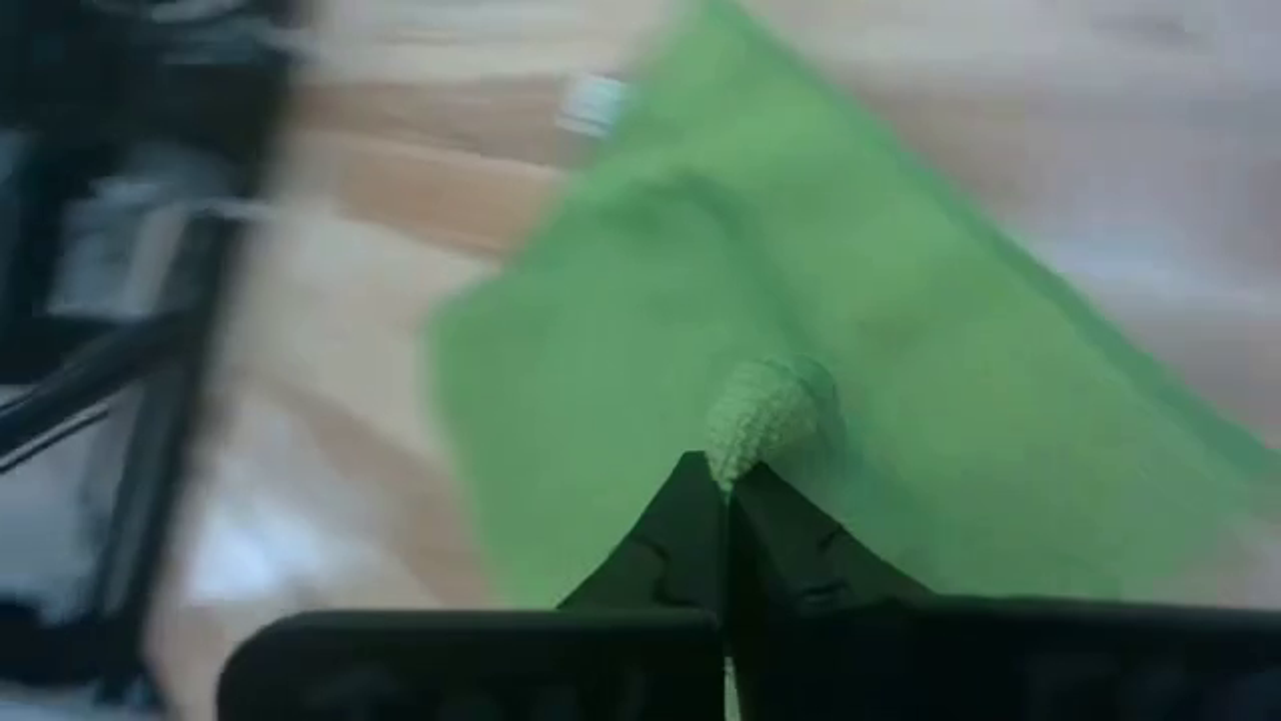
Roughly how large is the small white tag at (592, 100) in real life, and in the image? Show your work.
Real size ~ 2.1 cm
Edges: (583, 134), (600, 76)
Size in pixels = sqrt((600 - 583)**2 + (134 - 76)**2) = 60 px
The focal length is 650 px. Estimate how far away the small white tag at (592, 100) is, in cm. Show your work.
Distance from the camera = focal length * real size / size in pixels = 650 * 2.1 / 60 = 22.8 cm
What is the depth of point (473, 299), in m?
0.259
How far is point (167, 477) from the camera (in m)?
0.410
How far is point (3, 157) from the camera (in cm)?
35.1
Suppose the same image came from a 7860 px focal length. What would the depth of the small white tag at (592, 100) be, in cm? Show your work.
Distance from the camera = focal length * real size / size in pixels = 7860 * 2.1 / 60 = 275.1 cm
